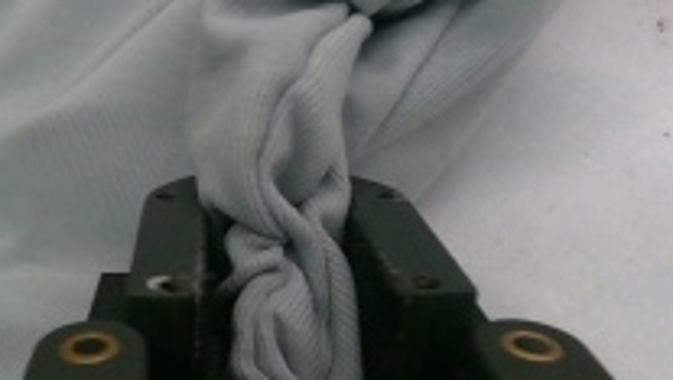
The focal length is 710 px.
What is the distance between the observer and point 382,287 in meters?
0.078

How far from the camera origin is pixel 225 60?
9.3cm

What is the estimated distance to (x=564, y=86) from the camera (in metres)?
0.142

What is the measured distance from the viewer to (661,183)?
0.123 m

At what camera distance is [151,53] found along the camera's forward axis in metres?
0.121

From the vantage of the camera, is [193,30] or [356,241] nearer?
[356,241]

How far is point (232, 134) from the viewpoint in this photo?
0.284 ft

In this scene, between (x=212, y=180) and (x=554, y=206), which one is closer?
(x=212, y=180)

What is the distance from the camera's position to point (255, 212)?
85 millimetres

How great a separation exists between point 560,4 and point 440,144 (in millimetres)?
59

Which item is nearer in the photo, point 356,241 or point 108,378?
point 108,378

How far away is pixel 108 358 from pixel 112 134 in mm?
66

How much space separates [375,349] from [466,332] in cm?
1.1

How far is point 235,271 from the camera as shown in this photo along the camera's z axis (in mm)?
84

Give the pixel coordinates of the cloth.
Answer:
(170, 4)

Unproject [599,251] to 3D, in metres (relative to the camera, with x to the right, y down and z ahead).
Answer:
(0.039, 0.009, 0.116)

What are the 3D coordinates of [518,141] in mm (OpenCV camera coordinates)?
(31, -9, 133)
